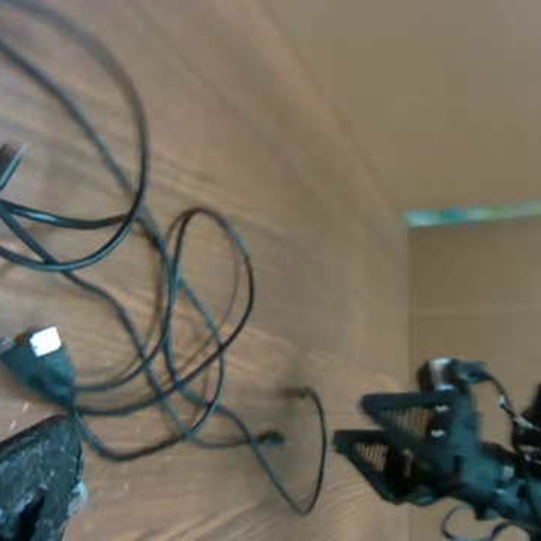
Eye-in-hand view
object width the plug at pixel (38,359) (inches) = 1.1
longest side of the plug at pixel (38,359) (inches) = 1.8
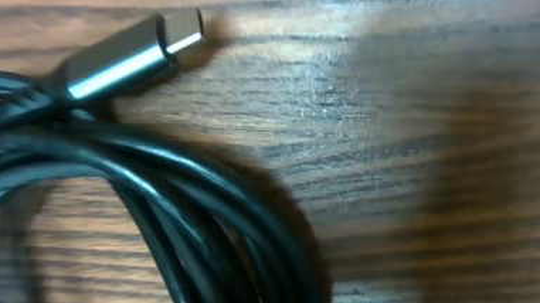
object width the silver-tipped plug at pixel (133,55) (inches) = 0.4
longest side of the silver-tipped plug at pixel (133,55) (inches) = 1.3
